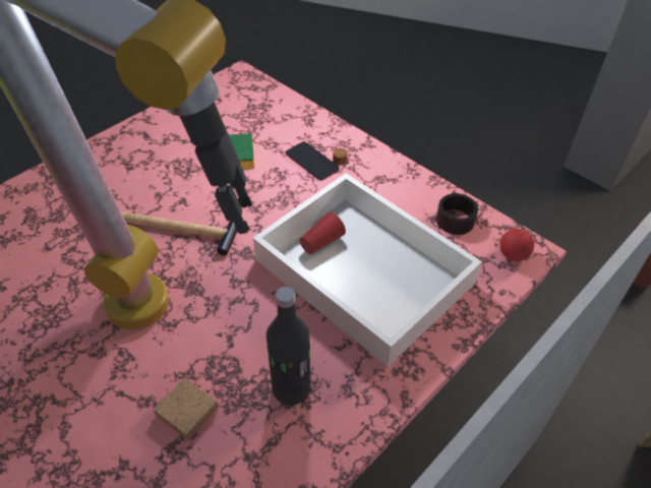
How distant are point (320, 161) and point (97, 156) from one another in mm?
600

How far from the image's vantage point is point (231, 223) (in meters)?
1.475

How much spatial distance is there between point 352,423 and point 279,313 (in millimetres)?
298

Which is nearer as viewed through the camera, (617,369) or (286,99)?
(286,99)

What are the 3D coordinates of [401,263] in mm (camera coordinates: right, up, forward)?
(173, -45, 1427)

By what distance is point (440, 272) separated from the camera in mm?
1410

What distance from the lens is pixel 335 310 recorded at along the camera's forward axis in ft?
4.211

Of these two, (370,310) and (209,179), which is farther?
(370,310)

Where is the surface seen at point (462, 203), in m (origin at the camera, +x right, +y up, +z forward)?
(0.335, 0.098, 1.527)

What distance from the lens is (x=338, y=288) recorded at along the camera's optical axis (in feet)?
4.523

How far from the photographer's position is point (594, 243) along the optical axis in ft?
8.400

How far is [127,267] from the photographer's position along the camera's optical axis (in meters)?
1.187

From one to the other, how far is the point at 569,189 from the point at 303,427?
6.721ft

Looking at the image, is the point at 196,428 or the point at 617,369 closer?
the point at 196,428

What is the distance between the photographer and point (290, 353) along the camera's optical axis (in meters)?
1.056

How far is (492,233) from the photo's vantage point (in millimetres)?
1497

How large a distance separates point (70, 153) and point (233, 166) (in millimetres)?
291
